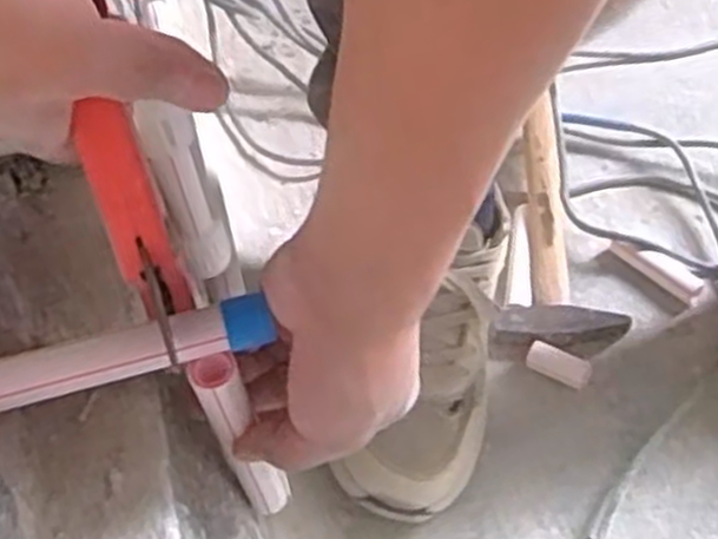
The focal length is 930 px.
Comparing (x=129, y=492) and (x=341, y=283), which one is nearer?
(x=341, y=283)

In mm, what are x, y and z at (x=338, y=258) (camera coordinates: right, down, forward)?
(-7, -4, 357)

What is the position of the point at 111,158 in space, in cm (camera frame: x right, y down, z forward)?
(-8.9, -4.0, 35.0)

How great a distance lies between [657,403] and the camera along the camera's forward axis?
25.15 inches

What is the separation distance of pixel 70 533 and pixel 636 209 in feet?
1.690

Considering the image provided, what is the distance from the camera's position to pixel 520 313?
67.2 centimetres

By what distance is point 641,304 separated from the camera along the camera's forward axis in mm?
689

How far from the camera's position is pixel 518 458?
2.065 ft

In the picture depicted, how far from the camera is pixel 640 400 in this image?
25.39 inches

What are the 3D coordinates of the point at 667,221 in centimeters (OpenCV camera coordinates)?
(25.2, -3.9, 73.1)

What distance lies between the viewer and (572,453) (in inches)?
24.70

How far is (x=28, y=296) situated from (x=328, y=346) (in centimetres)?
17.2

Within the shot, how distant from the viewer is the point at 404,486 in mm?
576

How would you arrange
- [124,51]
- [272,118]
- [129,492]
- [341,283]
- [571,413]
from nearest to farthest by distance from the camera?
[124,51] → [341,283] → [129,492] → [571,413] → [272,118]

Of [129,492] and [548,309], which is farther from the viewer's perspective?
[548,309]

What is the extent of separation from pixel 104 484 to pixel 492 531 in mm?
285

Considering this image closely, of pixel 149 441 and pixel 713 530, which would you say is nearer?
pixel 149 441

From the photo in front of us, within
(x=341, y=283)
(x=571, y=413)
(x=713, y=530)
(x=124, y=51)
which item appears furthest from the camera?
(x=571, y=413)

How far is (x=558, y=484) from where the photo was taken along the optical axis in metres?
0.613

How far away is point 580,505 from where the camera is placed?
600 millimetres

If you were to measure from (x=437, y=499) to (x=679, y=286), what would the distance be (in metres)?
0.254

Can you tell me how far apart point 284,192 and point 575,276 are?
10.32 inches

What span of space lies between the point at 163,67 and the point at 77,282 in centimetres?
17.8
